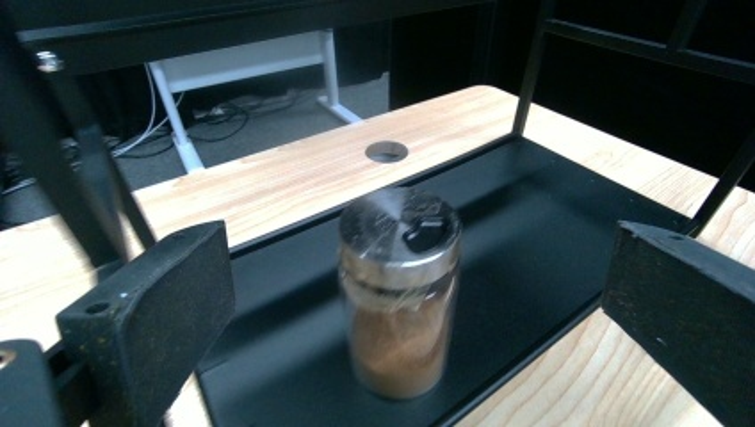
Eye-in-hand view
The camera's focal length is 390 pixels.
Q1. Determine whether the jar is wider than 3.2 centimeters.
A: No
B: Yes
A1. B

Q2. how long is the jar actually, not in the image
A: 17.2 centimeters
B: 11.2 centimeters
A2. B

Q3. What is the depth value of the jar?
A: 16.2 centimeters
B: 29.0 centimeters
C: 51.8 centimeters
A3. A

